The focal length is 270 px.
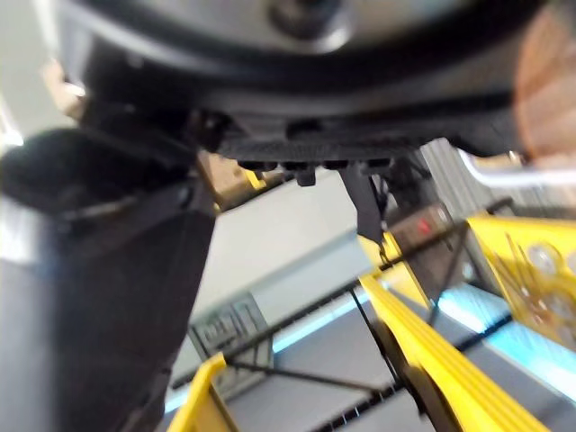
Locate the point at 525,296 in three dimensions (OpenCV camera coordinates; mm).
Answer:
(860, 273, 1008)

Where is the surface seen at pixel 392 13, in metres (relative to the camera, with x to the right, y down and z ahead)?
(0.015, -0.033, 0.042)

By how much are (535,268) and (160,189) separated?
119.4 cm

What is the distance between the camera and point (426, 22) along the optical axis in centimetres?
4.2

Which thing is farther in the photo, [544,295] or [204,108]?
[544,295]

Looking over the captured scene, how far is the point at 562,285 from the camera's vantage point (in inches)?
32.18

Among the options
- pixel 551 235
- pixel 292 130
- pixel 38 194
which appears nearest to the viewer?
pixel 38 194

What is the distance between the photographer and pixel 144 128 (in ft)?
0.167

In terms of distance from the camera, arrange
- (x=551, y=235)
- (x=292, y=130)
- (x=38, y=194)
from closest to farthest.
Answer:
(x=38, y=194) → (x=292, y=130) → (x=551, y=235)

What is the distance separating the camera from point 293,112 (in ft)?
0.173

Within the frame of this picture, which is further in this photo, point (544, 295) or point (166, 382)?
point (544, 295)

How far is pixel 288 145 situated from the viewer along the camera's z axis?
6.8cm

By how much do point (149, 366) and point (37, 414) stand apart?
0.066 feet

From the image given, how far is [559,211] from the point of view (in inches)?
38.42

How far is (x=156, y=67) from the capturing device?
44 millimetres

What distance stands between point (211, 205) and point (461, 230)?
4.106 feet

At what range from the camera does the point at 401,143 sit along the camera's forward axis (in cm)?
6.6

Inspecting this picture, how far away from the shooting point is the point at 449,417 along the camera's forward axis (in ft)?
1.868

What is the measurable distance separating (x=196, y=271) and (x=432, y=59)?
6.7 cm

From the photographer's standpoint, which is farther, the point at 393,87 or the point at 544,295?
the point at 544,295

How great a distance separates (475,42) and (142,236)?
66 mm

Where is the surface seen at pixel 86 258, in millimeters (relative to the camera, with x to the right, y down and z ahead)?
(-33, 6, 44)
